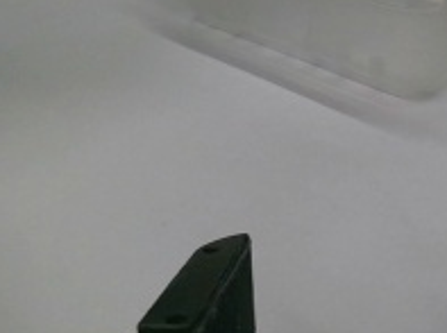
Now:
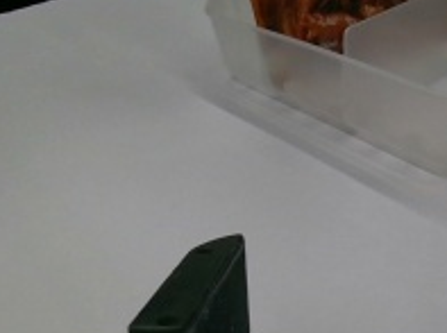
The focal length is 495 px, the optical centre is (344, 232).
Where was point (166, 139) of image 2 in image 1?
[131, 76]
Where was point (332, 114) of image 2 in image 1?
[296, 46]
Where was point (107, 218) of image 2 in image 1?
[78, 148]
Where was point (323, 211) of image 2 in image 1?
[292, 133]
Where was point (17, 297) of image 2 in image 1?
out of view
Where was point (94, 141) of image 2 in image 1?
[56, 80]
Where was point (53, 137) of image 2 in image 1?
[13, 77]
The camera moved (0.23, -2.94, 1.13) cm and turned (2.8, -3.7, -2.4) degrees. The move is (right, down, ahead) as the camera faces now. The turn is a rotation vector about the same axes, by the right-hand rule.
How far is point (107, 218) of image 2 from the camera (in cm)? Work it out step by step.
Match in image 1: (78, 148)
Lens distortion: small
Corrected for the turn = (78, 148) rotated by (-2.8, 3.7, 2.4) degrees = (123, 165)
Shift in y = 165 - 218 = -53 px
Pixels from centre = 165 - 232 = -67 px
Depth = (focal length * move down - pixels from centre * move ahead) / shift = (495 * (-2.94) - (-67) * 1.13) / (-53) = (-1455.3 - (-75.71)) / (-53) = -1379.59 / (-53) = 26.0 cm
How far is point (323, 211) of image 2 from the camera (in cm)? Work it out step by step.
Match in image 1: (292, 133)
Lens distortion: small
Corrected for the turn = (292, 133) rotated by (-2.8, 3.7, 2.4) degrees = (328, 157)
Shift in y = 157 - 211 = -54 px
Pixels from centre = 157 - 232 = -75 px
Depth = (focal length * move down - pixels from centre * move ahead) / shift = (495 * (-2.94) - (-75) * 1.13) / (-54) = (-1455.3 - (-84.75)) / (-54) = -1370.55 / (-54) = 25.4 cm
